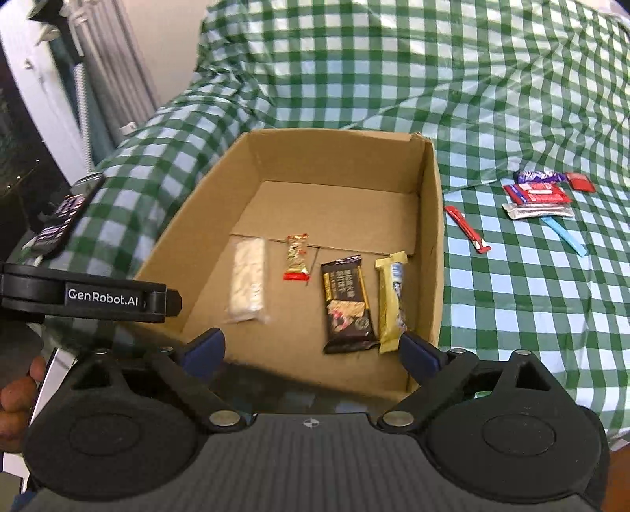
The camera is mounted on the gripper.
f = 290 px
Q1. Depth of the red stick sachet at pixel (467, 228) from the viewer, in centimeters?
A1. The camera is 40.1 cm from the red stick sachet at pixel (467, 228).

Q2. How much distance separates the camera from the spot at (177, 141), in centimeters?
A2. Depth: 43.8 cm.

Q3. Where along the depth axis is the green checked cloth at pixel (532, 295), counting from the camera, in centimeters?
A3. The green checked cloth at pixel (532, 295) sits about 31.4 cm away.

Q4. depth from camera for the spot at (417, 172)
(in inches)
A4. I'd say 15.6 in.

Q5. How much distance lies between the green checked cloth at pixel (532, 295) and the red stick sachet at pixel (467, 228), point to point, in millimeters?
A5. Estimated: 143 mm.

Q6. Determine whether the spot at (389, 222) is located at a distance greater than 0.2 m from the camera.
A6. yes

